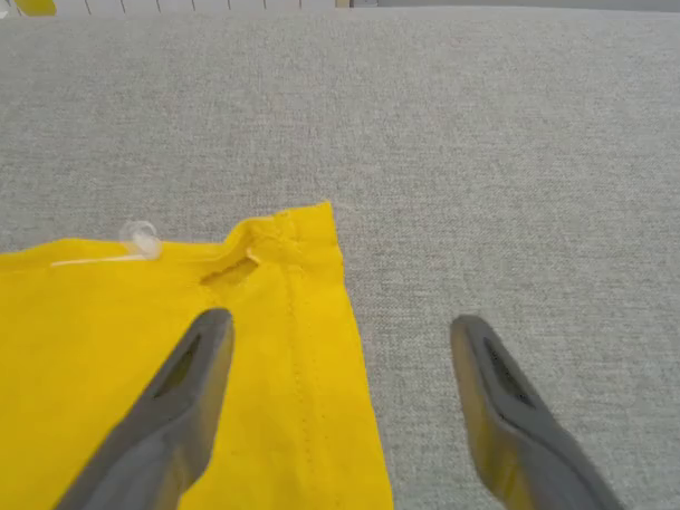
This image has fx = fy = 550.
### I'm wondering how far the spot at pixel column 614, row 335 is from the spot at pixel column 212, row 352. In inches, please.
4.7

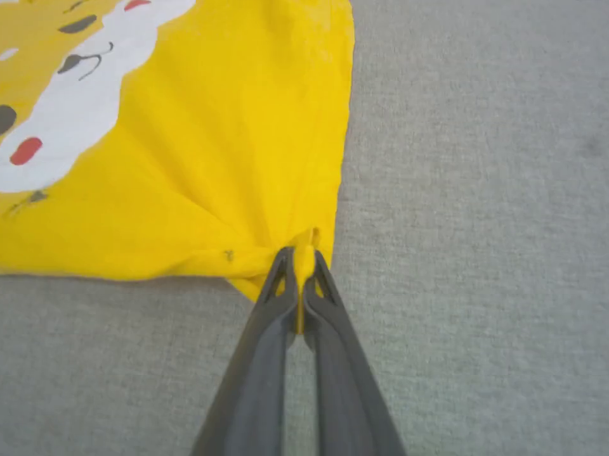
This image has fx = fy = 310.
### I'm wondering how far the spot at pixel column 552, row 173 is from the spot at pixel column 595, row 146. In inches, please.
1.3

